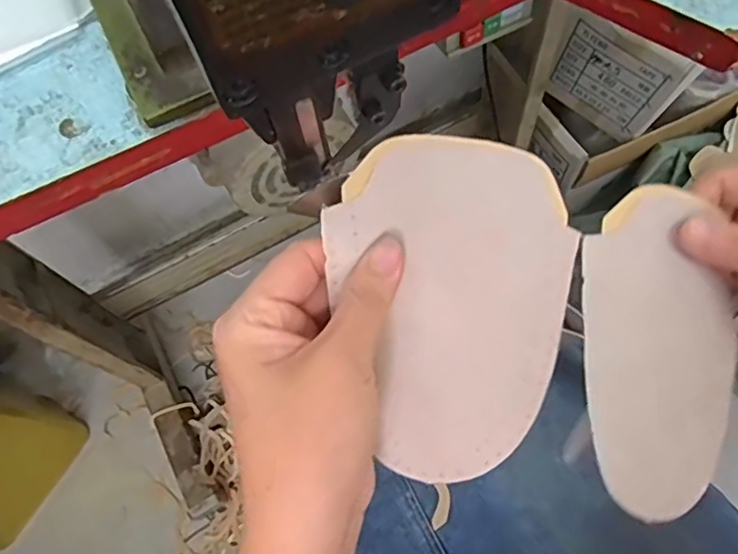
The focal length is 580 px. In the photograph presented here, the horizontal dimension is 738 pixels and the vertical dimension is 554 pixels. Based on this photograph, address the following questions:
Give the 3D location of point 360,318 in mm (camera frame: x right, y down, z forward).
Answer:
(-3, 15, 212)

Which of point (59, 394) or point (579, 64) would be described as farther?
point (59, 394)

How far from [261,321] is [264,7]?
11.3 centimetres

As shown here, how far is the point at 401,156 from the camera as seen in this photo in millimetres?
224

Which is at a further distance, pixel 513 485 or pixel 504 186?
pixel 513 485

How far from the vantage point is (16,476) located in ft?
3.318

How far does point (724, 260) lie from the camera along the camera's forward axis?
0.827ft

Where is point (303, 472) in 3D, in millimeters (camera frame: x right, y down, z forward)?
(-21, 65, 194)

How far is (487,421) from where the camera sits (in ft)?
0.791

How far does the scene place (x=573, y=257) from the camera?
239 mm

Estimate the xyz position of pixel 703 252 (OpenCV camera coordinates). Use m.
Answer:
(0.150, -0.011, 0.253)

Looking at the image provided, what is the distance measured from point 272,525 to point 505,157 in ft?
0.531

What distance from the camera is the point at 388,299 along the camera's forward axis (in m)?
0.220

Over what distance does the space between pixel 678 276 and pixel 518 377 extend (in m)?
0.090

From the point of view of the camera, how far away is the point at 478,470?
239 millimetres

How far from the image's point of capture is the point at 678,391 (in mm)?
251

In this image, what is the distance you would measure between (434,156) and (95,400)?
1.084 m

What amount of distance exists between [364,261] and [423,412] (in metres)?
0.070

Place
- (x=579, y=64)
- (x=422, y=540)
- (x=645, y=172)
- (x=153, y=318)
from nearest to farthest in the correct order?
(x=422, y=540), (x=579, y=64), (x=645, y=172), (x=153, y=318)

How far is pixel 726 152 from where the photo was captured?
989 millimetres

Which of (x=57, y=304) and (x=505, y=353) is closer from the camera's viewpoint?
(x=505, y=353)

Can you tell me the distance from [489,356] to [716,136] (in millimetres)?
1009

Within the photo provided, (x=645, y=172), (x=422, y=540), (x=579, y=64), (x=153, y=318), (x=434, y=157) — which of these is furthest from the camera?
(x=153, y=318)
